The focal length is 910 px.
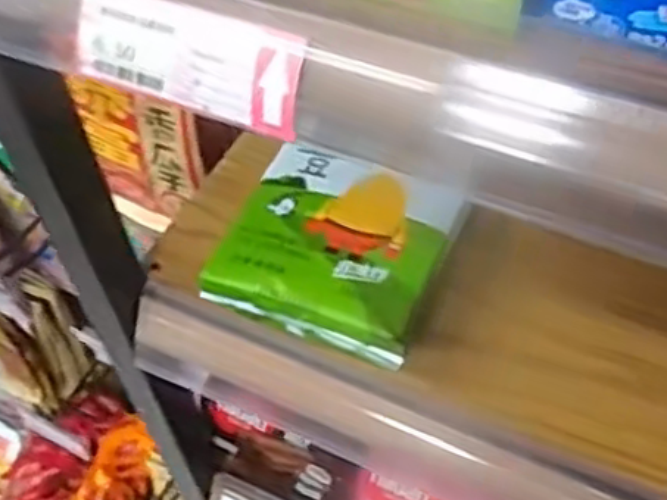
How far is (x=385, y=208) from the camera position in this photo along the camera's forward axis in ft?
1.626

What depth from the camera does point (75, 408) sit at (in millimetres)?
1394

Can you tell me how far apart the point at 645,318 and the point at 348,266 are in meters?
0.176

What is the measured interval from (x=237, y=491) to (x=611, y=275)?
1.193ft

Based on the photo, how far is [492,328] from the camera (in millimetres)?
522

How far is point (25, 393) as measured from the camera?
4.462 ft

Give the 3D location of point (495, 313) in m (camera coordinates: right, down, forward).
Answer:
(0.093, 0.036, 0.523)

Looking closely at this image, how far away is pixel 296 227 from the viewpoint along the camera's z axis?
491 millimetres

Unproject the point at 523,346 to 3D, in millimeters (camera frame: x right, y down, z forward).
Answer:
(108, 54, 521)

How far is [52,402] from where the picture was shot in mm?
1364

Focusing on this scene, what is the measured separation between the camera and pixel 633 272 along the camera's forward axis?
51.9 cm

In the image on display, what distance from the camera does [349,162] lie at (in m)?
0.525

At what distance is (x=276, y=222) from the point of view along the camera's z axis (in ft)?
1.613

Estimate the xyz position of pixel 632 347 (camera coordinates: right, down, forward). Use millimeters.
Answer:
(168, 54, 513)

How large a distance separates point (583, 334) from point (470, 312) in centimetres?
6.5

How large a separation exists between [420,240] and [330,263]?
50mm
